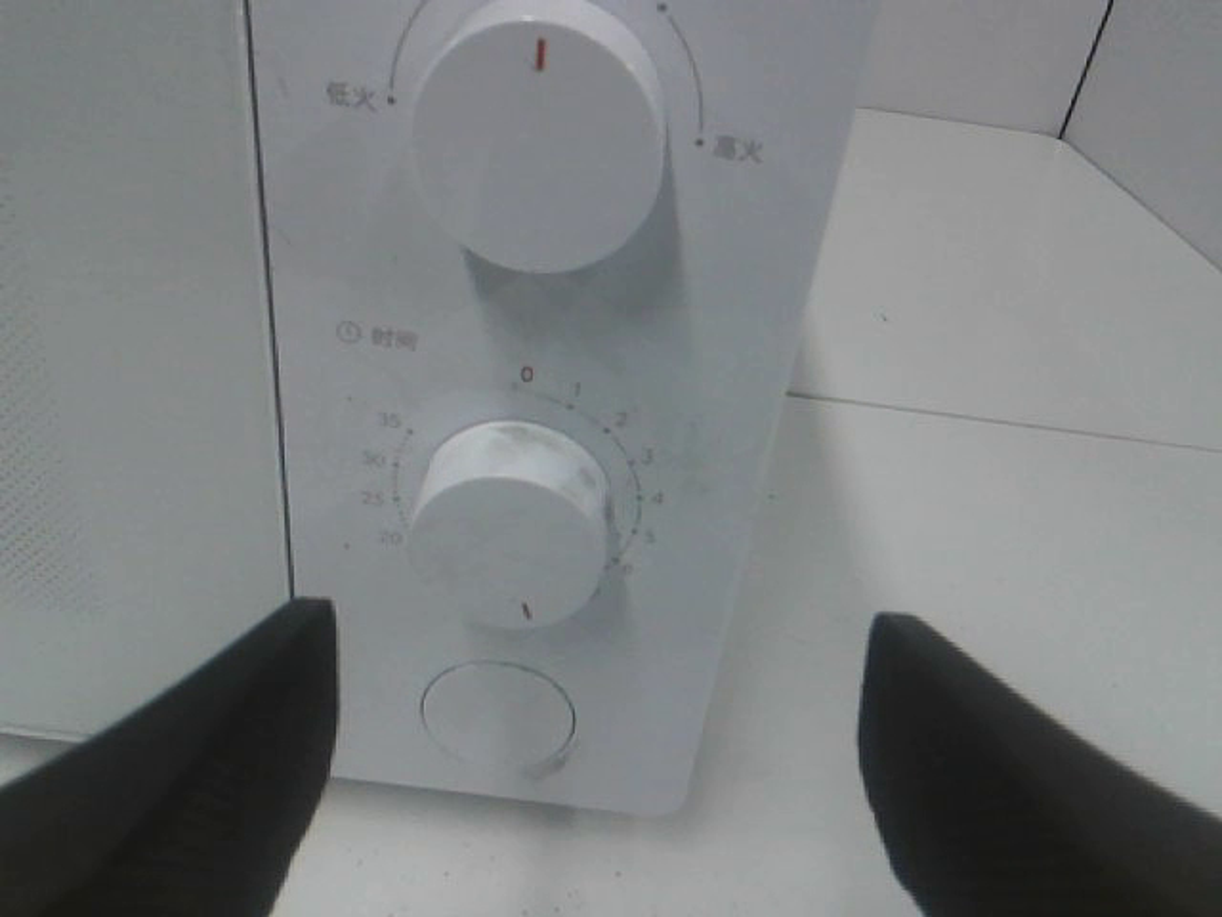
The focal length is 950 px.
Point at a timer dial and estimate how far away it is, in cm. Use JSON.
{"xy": [512, 528], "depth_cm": 17.1}
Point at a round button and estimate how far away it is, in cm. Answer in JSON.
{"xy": [497, 717], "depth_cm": 22.0}
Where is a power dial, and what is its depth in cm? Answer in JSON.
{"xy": [539, 132], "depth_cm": 13.7}
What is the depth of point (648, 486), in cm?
18.5
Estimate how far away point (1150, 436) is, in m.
0.462
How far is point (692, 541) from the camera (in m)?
0.192
